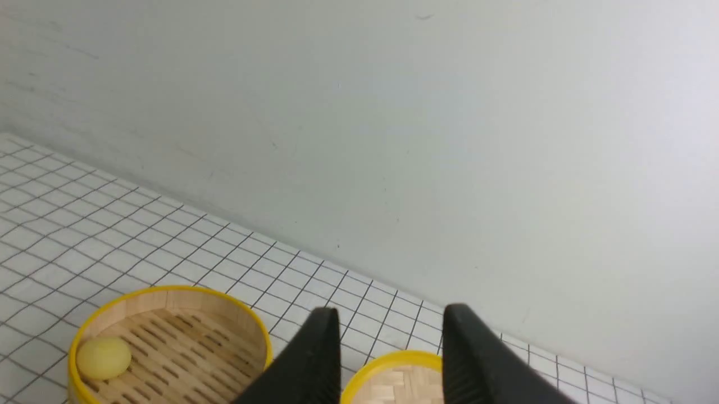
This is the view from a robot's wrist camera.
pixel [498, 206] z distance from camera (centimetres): 77
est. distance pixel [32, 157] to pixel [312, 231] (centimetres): 59
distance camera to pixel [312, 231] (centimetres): 92
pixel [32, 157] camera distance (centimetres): 102
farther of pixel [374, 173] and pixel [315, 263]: pixel [315, 263]
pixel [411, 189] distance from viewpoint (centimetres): 80
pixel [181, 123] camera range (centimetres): 90
